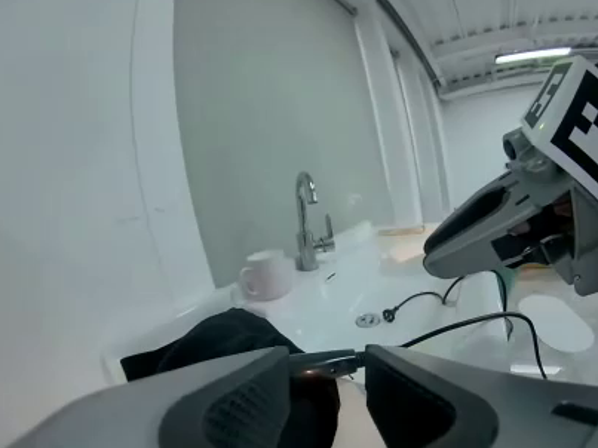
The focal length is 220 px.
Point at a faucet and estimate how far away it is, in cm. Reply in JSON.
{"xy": [306, 263], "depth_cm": 61.7}
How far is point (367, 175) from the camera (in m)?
1.45
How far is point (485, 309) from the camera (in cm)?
28.0
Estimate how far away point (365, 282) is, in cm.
73.2
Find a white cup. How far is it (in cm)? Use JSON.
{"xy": [267, 276], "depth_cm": 45.8}
